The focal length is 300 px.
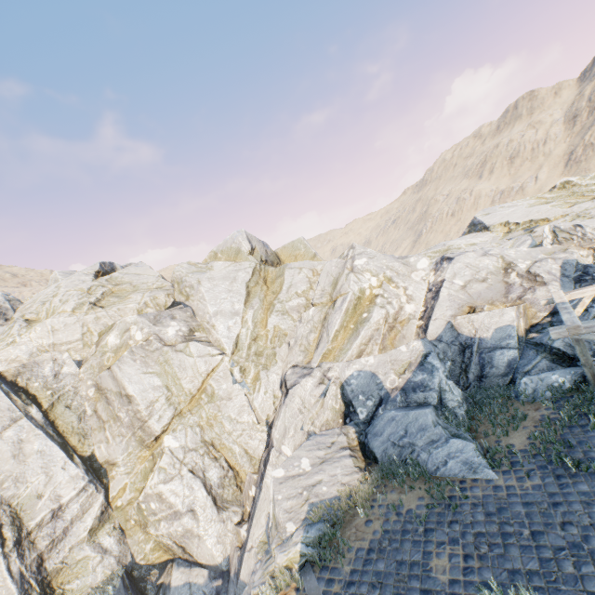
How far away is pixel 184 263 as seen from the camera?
23.9m

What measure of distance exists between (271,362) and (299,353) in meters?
1.92

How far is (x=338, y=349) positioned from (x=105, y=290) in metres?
19.1

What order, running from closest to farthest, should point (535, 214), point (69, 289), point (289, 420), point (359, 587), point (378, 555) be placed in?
point (359, 587) → point (378, 555) → point (289, 420) → point (535, 214) → point (69, 289)

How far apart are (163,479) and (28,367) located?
11.8 m

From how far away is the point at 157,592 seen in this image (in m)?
14.4

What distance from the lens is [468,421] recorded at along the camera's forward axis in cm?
941

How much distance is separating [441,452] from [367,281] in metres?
9.22

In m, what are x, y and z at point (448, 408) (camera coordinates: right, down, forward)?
(4.96, 3.65, 9.77)

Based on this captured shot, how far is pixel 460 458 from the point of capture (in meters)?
7.96

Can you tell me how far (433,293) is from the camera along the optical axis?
15.1m

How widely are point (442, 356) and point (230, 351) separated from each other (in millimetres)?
11509

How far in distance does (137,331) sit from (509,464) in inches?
783

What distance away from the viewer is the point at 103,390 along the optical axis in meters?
18.3

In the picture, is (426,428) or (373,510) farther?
(426,428)

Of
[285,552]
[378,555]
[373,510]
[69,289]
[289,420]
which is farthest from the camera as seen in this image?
[69,289]

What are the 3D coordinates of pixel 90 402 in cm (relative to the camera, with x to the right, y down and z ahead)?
(-1291, 653, 1856)

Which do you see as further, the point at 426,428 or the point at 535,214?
the point at 535,214

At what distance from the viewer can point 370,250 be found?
1758cm

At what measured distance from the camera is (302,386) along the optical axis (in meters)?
14.4

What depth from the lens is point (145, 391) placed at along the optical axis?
1734 cm

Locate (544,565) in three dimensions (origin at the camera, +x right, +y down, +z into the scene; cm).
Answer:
(423, 460, 510)

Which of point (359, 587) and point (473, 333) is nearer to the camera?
point (359, 587)
